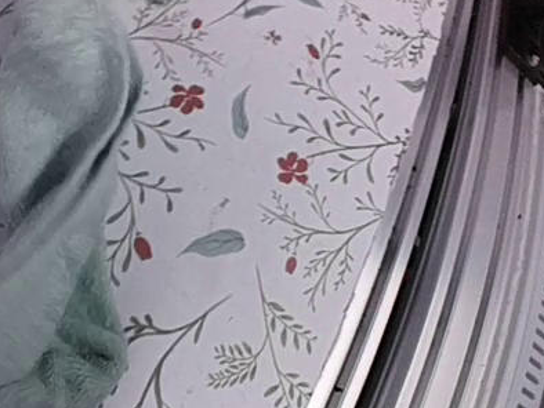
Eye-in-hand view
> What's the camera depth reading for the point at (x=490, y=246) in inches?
11.2in
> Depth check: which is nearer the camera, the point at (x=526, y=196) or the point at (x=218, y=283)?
the point at (x=218, y=283)
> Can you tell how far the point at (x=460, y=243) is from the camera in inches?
10.8in
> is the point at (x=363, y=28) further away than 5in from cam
yep
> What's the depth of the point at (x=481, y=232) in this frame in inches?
11.2in
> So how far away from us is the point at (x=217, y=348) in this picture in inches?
7.7in
